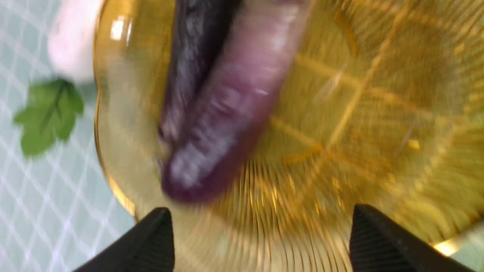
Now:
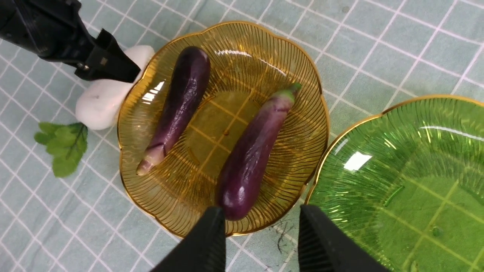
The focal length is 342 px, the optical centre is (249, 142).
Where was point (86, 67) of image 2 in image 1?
moved
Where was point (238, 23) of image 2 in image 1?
out of view
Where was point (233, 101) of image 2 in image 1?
hidden
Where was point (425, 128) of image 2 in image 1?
out of view
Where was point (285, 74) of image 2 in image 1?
out of view
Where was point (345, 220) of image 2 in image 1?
out of view
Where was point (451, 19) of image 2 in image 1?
out of view
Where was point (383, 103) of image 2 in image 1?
out of view
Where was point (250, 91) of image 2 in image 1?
out of view
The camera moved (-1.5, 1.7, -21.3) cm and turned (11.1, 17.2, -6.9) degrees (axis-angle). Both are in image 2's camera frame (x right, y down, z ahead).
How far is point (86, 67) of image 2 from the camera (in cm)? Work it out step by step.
In image 1: it moved, so can't triangulate
Depth by eye ≈ 32.8 cm
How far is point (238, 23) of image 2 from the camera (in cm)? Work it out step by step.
In image 1: out of view, so can't triangulate
Depth by eye ≈ 39.9 cm
